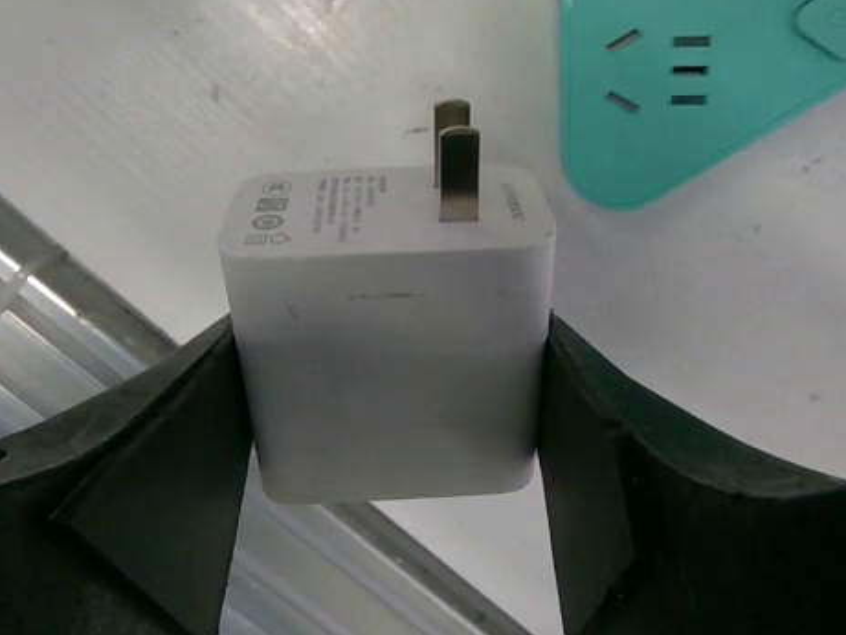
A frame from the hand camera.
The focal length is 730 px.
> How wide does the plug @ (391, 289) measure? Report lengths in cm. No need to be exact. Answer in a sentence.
The real width of the plug @ (391, 289) is roughly 5 centimeters.
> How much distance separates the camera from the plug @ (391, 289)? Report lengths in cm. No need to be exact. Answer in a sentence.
Seen from the camera, the plug @ (391, 289) lies at a depth of 11 centimeters.
